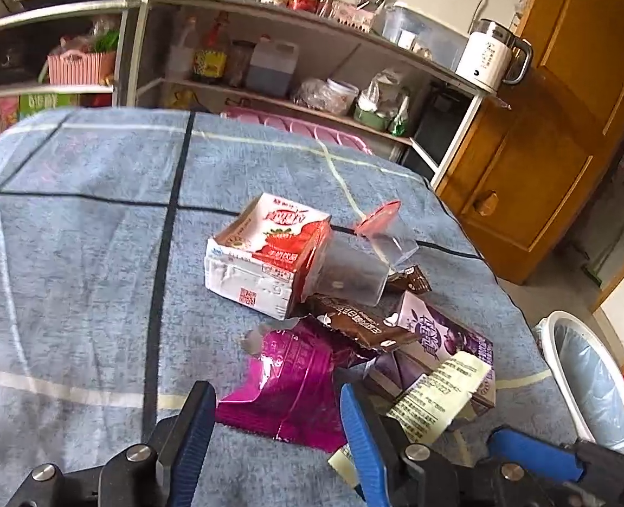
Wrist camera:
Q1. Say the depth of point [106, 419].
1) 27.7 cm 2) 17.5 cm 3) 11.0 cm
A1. 3)

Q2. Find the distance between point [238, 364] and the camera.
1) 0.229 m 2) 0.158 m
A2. 2)

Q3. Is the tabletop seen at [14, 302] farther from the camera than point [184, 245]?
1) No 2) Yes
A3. 1)

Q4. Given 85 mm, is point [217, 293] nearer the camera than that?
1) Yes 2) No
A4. 2)

